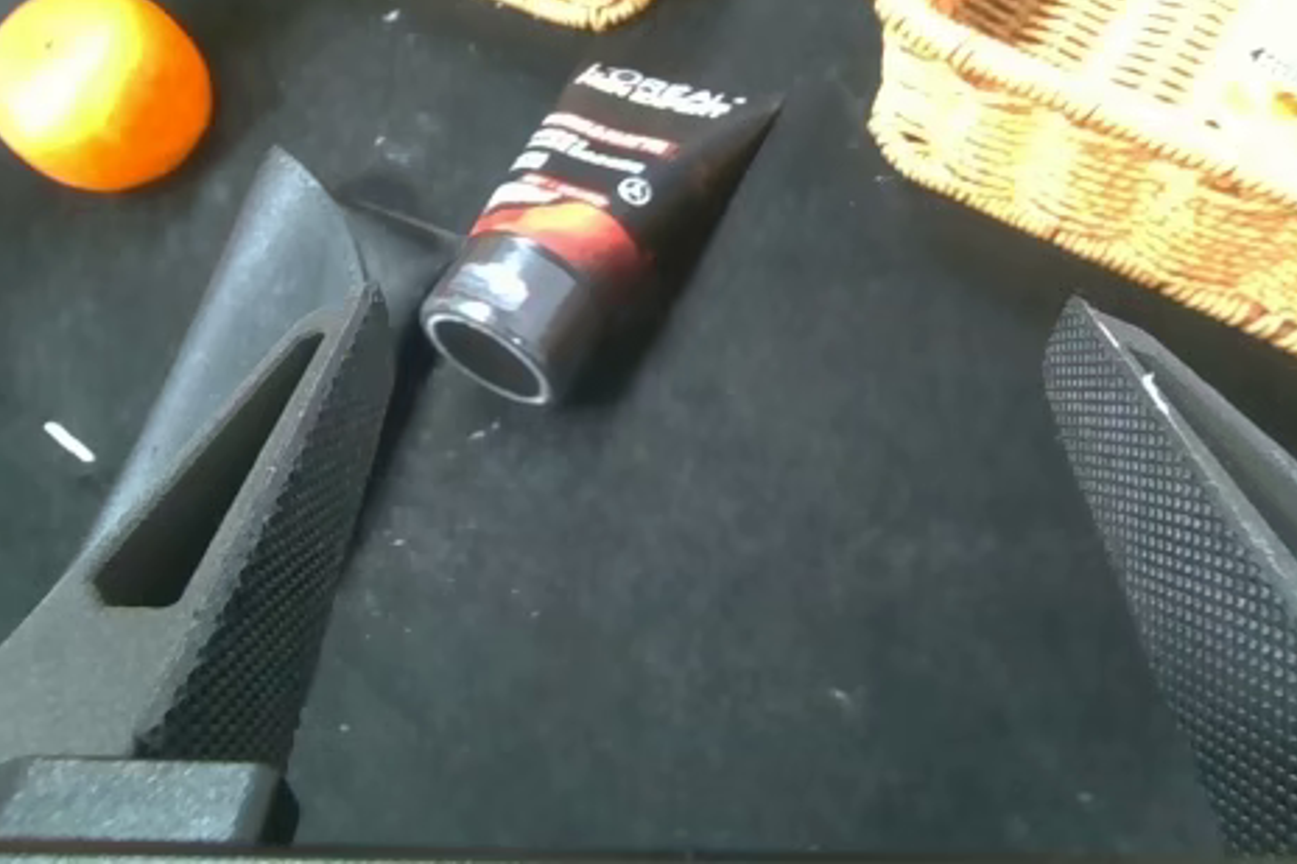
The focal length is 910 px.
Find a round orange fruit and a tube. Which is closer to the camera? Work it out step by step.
Round orange fruit: at (93, 71), depth ≈ 31.7 cm
Tube: at (630, 166), depth ≈ 27.7 cm
Depths: 27.7 < 31.7
Closer: tube
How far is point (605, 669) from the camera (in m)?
0.256
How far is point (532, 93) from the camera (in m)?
0.329
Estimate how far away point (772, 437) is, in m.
0.267
